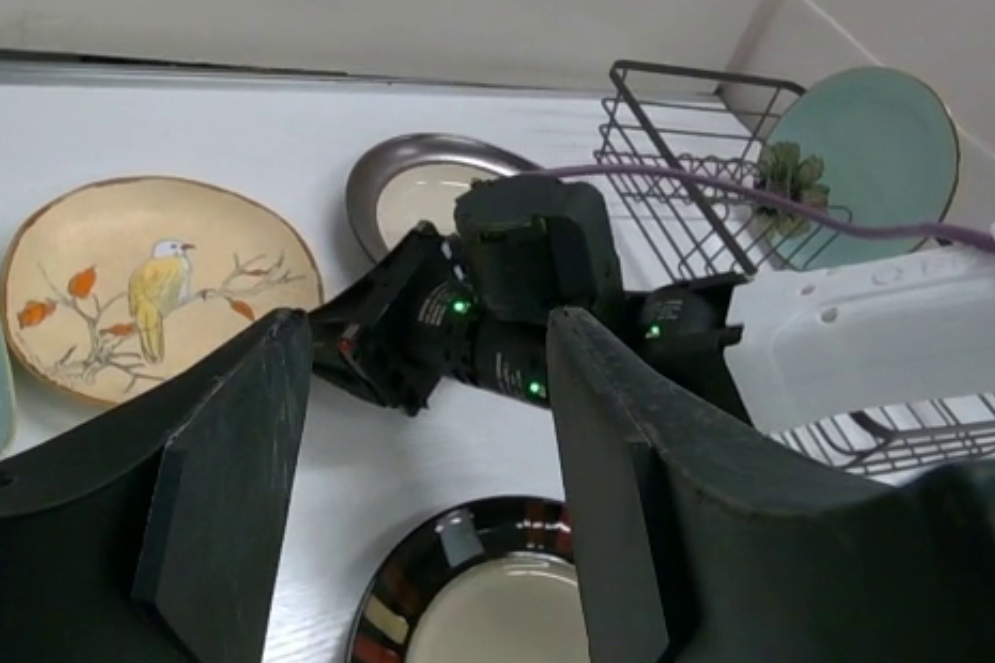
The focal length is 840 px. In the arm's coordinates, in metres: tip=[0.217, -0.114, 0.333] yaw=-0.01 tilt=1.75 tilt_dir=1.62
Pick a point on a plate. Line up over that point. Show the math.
Plate: pixel (140, 272)
Going straight down, the gripper lands: below the image
Error right in the image: about -0.113 m
Error up in the image: about 0.299 m
Image right, in the arm's axes = (cos(yaw), sin(yaw)) = (cos(-0.01), sin(-0.01)) = (1.000, -0.010)
Image up, in the arm's axes = (-sin(yaw), cos(yaw)) = (0.010, 1.000)
Move = error right * image right + error up * image up = -0.113 * (1.000, -0.010) + 0.299 * (0.010, 1.000) = (-0.110, 0.300) m
Target = tip + move = (0.217, -0.114) + (-0.110, 0.300) = (0.107, 0.186) m
Length of the move = sqrt((-0.110)^2 + 0.300^2) = 0.320 m
Lined up already (within 0.02 m)? 0.320 >= 0.02, so no
